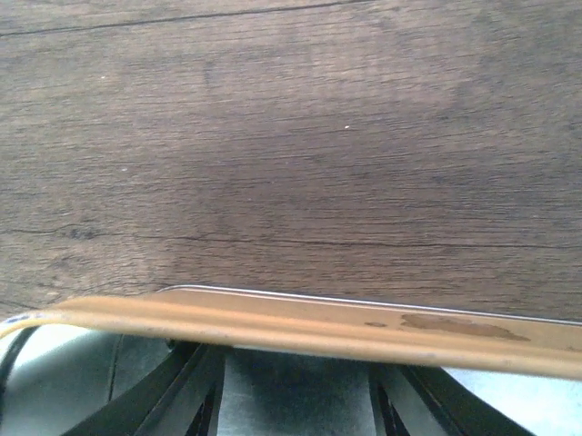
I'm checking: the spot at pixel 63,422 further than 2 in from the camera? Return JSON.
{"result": true}
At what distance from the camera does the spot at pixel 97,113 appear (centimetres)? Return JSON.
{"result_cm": 12.2}
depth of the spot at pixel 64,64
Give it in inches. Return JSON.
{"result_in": 4.9}
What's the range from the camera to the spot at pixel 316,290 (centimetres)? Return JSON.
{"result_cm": 10.7}
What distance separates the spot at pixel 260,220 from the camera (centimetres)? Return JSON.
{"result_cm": 11.1}
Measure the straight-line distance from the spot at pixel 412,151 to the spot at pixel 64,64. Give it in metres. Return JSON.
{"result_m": 0.124}
